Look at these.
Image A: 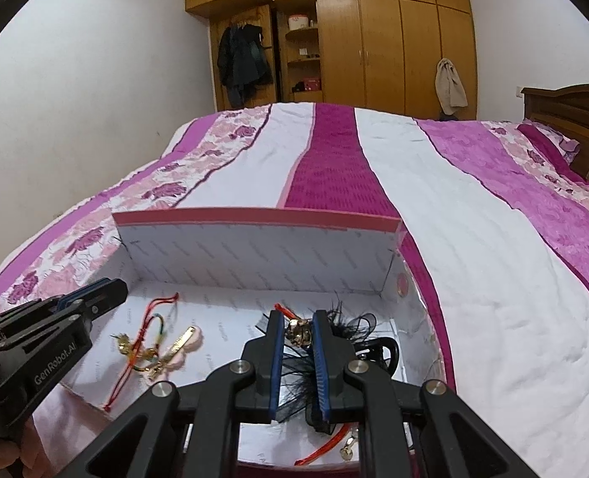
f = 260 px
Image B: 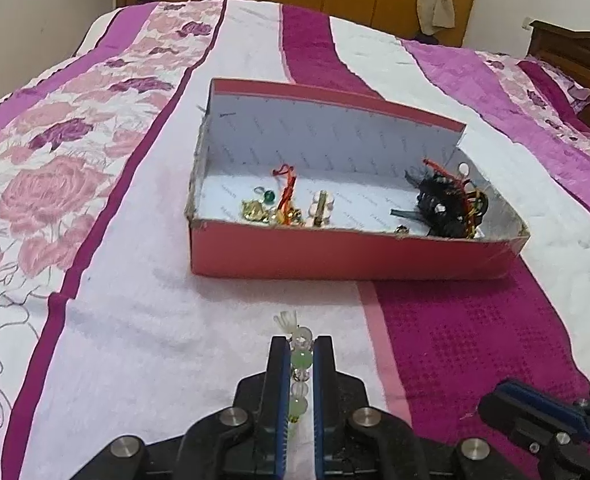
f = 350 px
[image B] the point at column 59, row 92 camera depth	19.5 in.
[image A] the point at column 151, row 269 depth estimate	9.8 in.
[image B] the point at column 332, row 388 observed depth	3.5 in.
